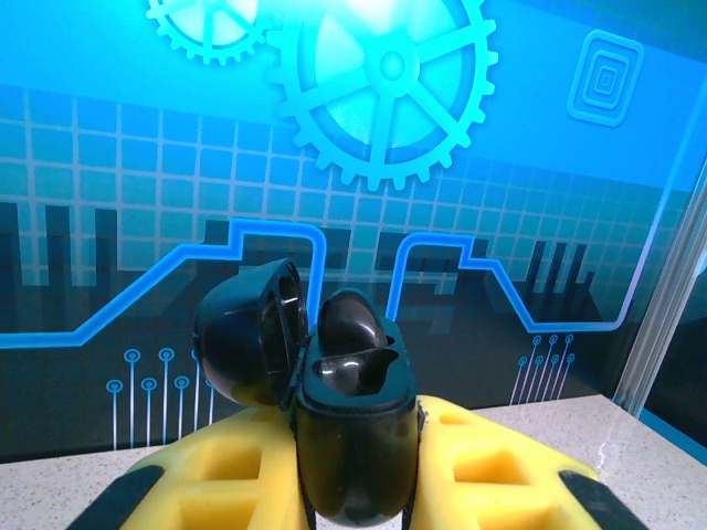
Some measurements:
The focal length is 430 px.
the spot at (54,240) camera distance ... 43 centimeters
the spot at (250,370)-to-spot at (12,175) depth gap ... 34 centimeters
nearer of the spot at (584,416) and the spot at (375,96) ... the spot at (375,96)
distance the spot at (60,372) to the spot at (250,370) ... 52 centimeters
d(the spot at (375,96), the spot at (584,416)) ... 65 centimeters
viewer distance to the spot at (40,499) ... 44 centimeters
